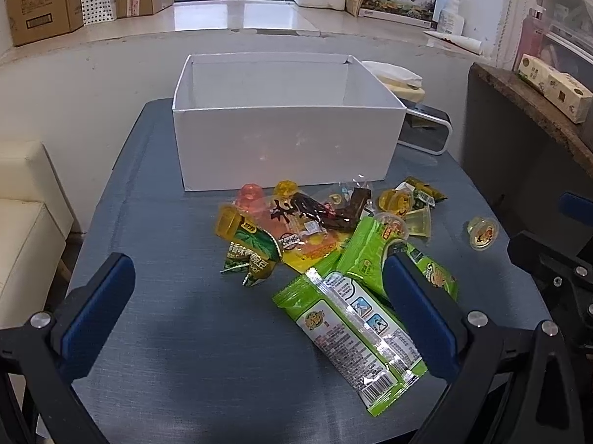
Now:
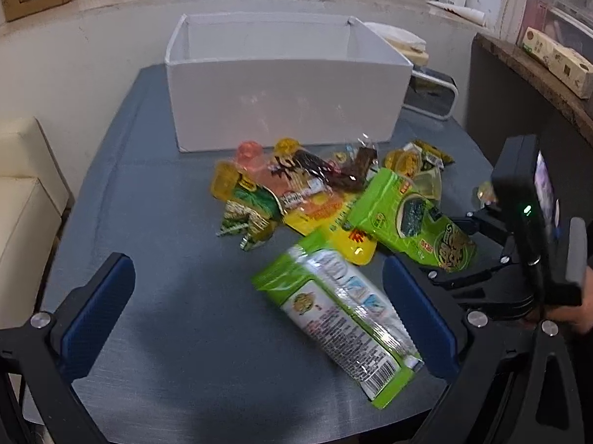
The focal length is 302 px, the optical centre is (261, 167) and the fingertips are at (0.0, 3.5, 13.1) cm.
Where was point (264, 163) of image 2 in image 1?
[265, 205]
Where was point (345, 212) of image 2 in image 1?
[338, 252]
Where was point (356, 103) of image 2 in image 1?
[352, 146]
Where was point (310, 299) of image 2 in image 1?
[319, 317]
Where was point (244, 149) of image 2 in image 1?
[246, 191]
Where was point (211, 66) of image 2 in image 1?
[215, 113]
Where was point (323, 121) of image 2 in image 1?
[321, 160]
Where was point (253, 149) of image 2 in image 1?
[254, 191]
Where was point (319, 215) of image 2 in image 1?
[315, 254]
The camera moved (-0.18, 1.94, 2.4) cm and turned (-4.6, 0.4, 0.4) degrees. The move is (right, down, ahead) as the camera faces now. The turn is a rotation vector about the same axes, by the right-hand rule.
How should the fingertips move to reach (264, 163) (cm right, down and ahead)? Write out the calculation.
Match in image 1: (265, 205)
Lens distortion: small
Corrected for the turn = (265, 205) rotated by (4.6, -0.4, -0.4) degrees = (263, 181)
Parallax in y = 181 − 163 = 18 px
Pixels from centre = 181 − 167 = 14 px
Depth = (focal length × move down − pixels from centre × move ahead) / parallax = (302 × 1.94 − 14 × 2.4) / 18 = (585.88 − 33.6) / 18 = 552.28 / 18 = 30.7 cm
Right of the camera = (x − centre x) × depth / focal length = (264 − 261) × 30.7 / 302 = 0.3 cm
Down from the camera = (y − centre y) × depth / focal length = (163 − 167) × 30.7 / 302 = -0.4 cm
From the fingertips = (right, down, depth) − fingertips = (0.3, -0.4, 30.7) − (0.0, 3.5, 13.1) = (0.3, -3.9, 17.6) cm
Between the fingers? no
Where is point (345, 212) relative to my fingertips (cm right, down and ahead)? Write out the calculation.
Match in image 1: (338, 252)
Lens distortion: too large to triangulate
Depth ≈ 27.9 cm
Right of the camera ≈ 8.1 cm
Down from the camera ≈ 4.3 cm
From the fingertips = (right, down, depth) − fingertips = (8.1, 4.3, 27.9) − (0.0, 3.5, 13.1) = (8.1, 0.8, 14.8) cm
Between the fingers? no
